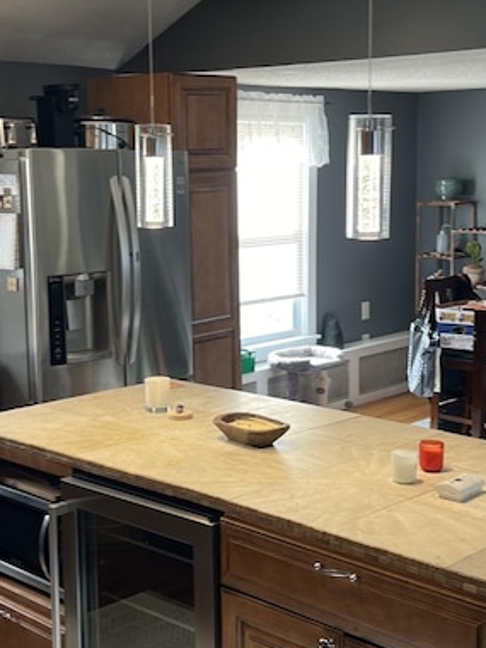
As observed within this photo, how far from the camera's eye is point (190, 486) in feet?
8.53

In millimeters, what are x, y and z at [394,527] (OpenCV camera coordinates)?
(320, 429, 2306)

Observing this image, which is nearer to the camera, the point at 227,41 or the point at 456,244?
the point at 227,41

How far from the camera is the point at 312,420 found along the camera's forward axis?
3328 millimetres

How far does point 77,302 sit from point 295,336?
9.61 feet

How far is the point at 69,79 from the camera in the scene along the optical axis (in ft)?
17.9

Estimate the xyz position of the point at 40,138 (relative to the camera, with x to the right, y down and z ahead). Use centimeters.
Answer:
(-89, -81, 479)

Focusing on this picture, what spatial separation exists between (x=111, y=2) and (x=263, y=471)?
2.79 metres

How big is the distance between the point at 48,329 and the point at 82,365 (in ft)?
0.82

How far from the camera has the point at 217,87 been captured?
5238mm

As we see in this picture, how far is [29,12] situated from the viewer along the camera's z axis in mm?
4710

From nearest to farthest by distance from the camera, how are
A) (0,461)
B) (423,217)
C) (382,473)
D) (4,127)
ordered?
1. (382,473)
2. (0,461)
3. (4,127)
4. (423,217)

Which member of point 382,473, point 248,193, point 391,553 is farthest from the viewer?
point 248,193

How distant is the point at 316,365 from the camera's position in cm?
697

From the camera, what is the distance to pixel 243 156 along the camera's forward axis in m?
6.66

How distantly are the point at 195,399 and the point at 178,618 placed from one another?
104 centimetres

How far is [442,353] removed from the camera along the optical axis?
6231mm

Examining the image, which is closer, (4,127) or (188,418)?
(188,418)

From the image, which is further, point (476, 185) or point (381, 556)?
point (476, 185)

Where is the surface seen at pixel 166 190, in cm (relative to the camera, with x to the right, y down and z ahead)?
(-20, -36, 291)

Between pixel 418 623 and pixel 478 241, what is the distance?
19.3 feet

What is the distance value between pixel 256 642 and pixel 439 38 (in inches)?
99.1

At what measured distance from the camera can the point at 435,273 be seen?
7957mm
